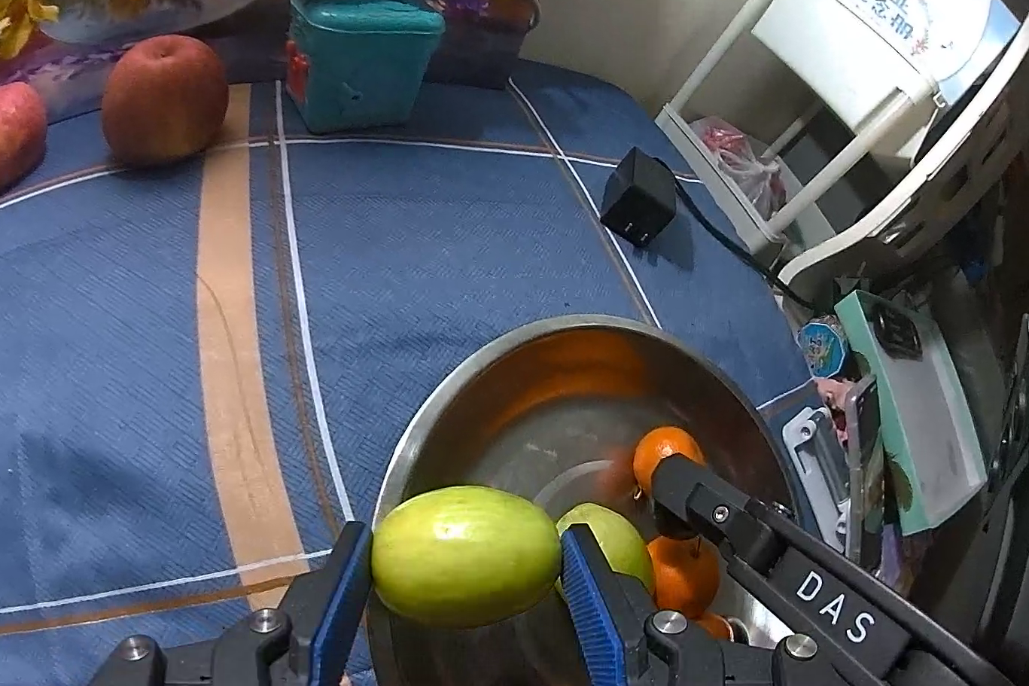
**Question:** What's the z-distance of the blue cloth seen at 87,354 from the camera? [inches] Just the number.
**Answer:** 5.8

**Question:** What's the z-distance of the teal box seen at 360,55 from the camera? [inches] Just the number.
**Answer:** 7.6

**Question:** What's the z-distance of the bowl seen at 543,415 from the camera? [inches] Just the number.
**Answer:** 8.1

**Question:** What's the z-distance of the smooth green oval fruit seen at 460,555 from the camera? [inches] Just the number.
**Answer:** 4.1

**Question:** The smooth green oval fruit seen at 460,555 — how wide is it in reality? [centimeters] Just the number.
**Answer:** 4.8

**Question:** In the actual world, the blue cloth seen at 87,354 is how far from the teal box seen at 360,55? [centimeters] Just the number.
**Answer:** 20.3

